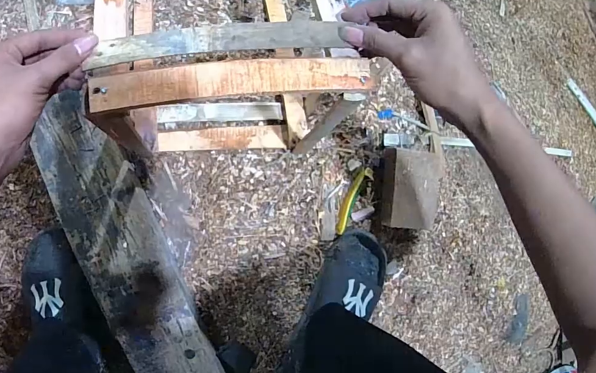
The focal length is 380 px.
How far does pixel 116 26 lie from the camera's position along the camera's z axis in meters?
0.270

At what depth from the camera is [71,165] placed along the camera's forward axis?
41.0cm

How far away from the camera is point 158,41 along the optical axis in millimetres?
271

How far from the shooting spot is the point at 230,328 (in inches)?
21.32

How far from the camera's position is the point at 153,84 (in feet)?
0.876

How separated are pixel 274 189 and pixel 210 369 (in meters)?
0.277

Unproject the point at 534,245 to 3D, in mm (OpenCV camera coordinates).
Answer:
(210, 42, 275)

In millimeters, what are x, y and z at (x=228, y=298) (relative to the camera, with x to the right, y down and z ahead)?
(-101, 168, 540)

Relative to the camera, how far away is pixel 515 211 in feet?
0.936

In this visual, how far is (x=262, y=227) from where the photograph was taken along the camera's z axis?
55.3 cm

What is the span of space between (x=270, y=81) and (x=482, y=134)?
0.178 m

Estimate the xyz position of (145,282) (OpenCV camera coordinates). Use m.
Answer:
(-0.194, 0.123, 0.444)

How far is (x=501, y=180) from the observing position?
29.0cm

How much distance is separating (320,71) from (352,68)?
0.030 m

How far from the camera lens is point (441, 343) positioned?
0.659 m

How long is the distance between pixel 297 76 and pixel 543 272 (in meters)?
0.273

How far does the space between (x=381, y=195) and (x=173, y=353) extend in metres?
0.386
